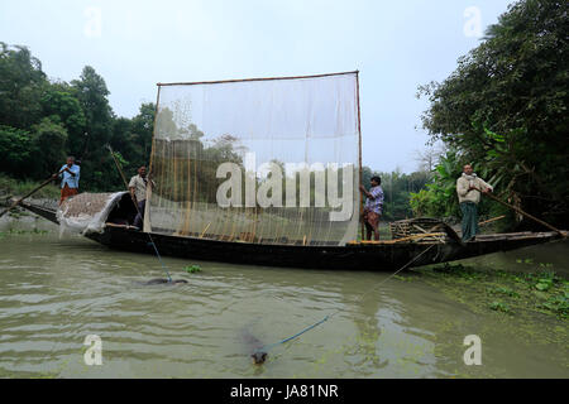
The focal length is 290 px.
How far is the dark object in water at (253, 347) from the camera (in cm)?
267.4
